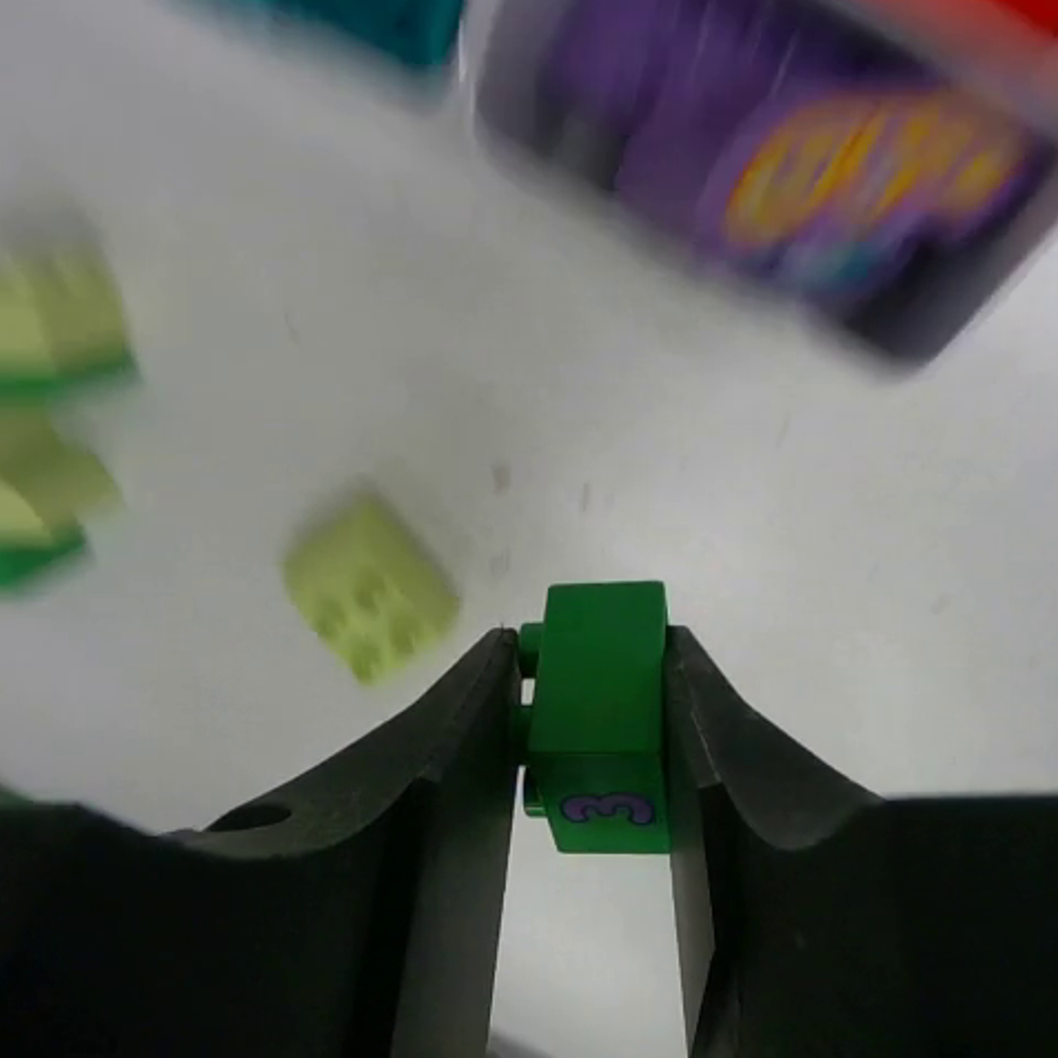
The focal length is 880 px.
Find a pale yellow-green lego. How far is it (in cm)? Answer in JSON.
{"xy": [360, 580], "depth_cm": 23.9}
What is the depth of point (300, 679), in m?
0.279
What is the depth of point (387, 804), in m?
0.076
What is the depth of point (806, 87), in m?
0.115
